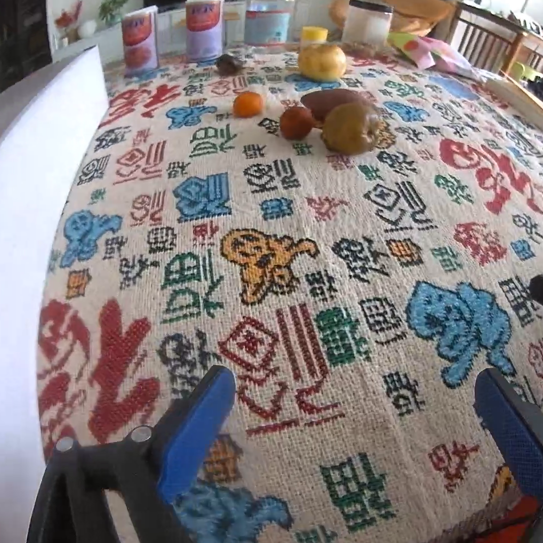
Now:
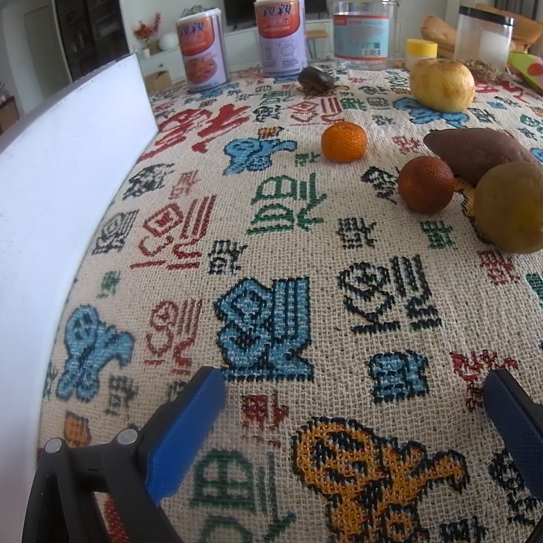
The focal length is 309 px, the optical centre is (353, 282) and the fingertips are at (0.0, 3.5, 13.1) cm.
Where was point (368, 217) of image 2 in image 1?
[261, 143]
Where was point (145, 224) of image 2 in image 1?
[117, 161]
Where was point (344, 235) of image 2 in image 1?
[247, 153]
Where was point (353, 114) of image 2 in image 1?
[255, 87]
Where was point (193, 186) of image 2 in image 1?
[148, 137]
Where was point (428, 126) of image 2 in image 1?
[306, 92]
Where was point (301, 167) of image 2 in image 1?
[220, 121]
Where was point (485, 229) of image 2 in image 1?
[329, 142]
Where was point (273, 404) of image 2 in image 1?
[210, 227]
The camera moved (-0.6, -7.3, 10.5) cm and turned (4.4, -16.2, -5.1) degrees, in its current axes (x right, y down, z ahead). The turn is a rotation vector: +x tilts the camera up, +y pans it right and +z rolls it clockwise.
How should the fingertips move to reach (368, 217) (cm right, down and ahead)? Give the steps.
Same point in image 1: (261, 143)
Lens distortion: too large to triangulate
Depth by eye ≈ 16.6 cm
Right of the camera = (x - centre x) * depth / focal length = (368 - 353) * 16.6 / 309 = 0.8 cm
Down from the camera = (y - centre y) * depth / focal length = (217 - 282) * 16.6 / 309 = -3.5 cm
From the fingertips = (right, down, depth) - fingertips = (0.8, -3.5, 16.6) - (0.0, 3.5, 13.1) = (0.8, -7.0, 3.5) cm
Would the fingertips close on that exact spot? no
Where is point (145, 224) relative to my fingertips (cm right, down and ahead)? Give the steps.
Same point in image 1: (117, 161)
Lens distortion: too large to triangulate
Depth by eye ≈ 16.7 cm
Right of the camera ≈ -13.6 cm
Down from the camera ≈ -3.8 cm
From the fingertips = (right, down, depth) - fingertips = (-13.6, -3.8, 16.7) - (0.0, 3.5, 13.1) = (-13.6, -7.3, 3.6) cm
Would the fingertips close on that exact spot? no
